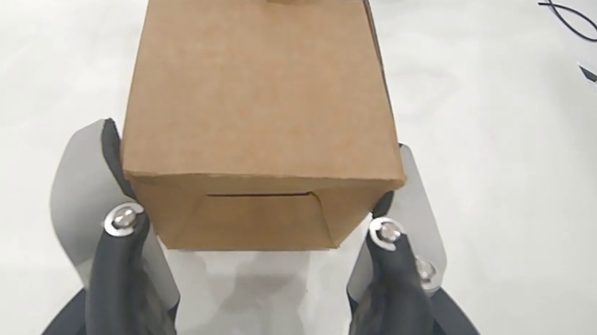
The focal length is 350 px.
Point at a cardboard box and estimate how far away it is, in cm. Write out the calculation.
Pixel: (261, 100)
Endpoints: (131, 85), (385, 85)
Size in pixels = 385 - 131 = 254 px
Actual size: about 8.1 cm
Depth = focal length * actual size / size in pixels = 350 * 8.1 / 254 = 11.2 cm
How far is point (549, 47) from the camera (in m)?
0.259
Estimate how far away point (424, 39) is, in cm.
25.2
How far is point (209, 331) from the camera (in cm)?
14.5
